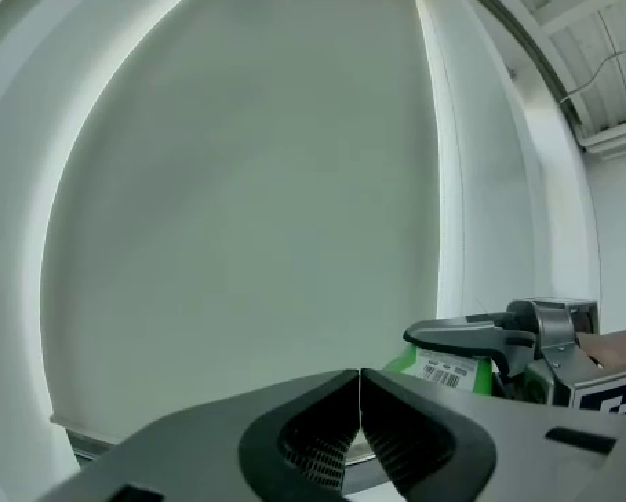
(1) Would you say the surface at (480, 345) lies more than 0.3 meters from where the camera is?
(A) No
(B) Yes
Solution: A
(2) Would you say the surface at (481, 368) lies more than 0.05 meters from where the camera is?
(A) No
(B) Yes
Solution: B
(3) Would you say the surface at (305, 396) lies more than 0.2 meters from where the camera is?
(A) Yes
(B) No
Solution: B
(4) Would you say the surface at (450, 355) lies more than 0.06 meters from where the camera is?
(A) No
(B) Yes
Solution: B
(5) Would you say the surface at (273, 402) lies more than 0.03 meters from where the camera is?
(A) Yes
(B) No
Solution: A
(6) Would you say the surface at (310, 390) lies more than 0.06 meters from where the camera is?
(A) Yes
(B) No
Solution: A
